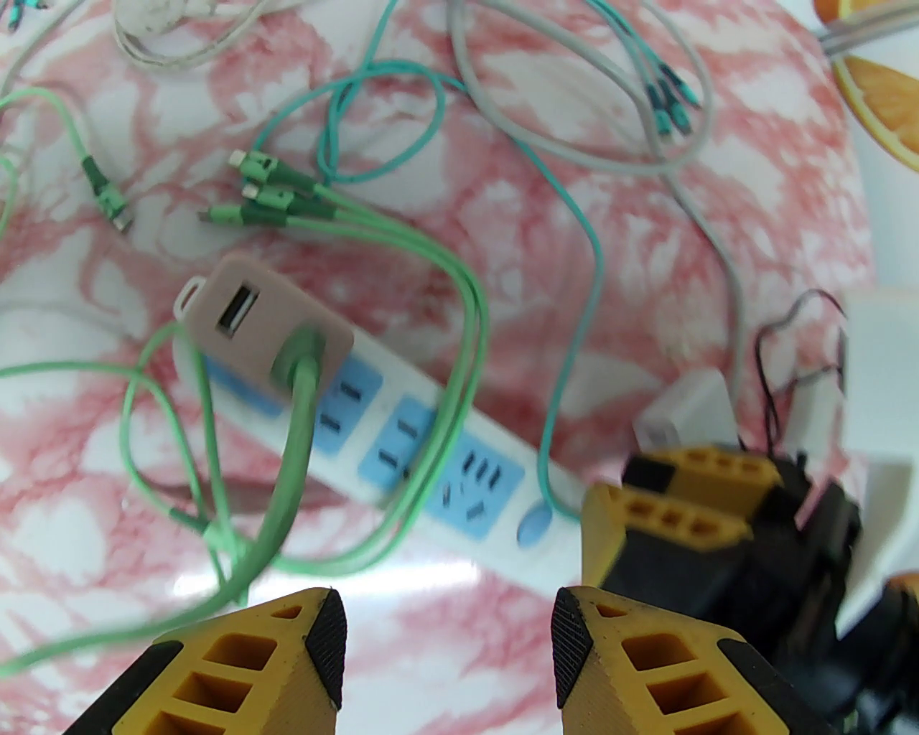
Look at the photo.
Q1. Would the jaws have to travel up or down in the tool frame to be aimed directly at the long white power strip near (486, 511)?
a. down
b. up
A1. a. down

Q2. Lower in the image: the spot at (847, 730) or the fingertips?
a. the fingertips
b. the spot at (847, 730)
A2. b. the spot at (847, 730)

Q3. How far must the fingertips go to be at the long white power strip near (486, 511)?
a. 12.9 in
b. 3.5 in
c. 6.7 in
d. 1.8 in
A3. b. 3.5 in

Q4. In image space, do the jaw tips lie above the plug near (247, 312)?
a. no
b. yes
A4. a. no

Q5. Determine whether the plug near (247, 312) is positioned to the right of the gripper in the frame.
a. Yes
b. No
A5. b. No

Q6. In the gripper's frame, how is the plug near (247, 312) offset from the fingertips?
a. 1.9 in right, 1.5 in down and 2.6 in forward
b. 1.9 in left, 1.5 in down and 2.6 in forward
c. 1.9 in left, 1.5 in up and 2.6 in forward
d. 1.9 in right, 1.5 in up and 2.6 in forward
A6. c. 1.9 in left, 1.5 in up and 2.6 in forward

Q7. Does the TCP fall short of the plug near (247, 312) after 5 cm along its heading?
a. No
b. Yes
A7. b. Yes

